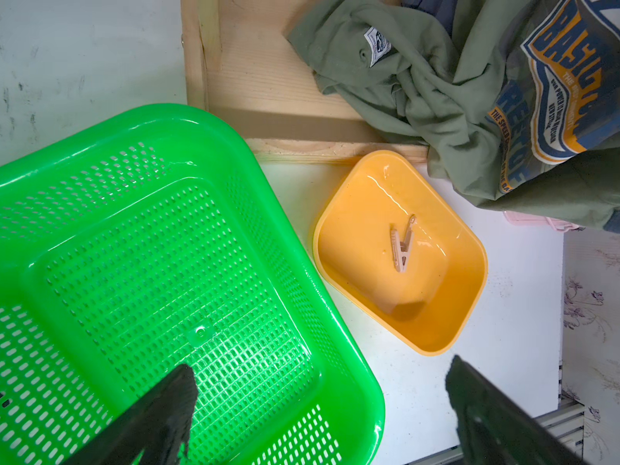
Prompt: Give me the range from the camera to the surface at <506, 267>.
Response: 45.0 centimetres

Prompt: Quick one: the green basket at <157, 112> or the surface at <296, 21>, which is farther out from the camera?
Response: the surface at <296, 21>

Prompt: Which is the closer of the two, the surface at <392, 412> or the surface at <294, 181>?
Response: the surface at <294, 181>

Prompt: distance from camera to the yellow tray at <357, 208>?
Response: 35.7 centimetres

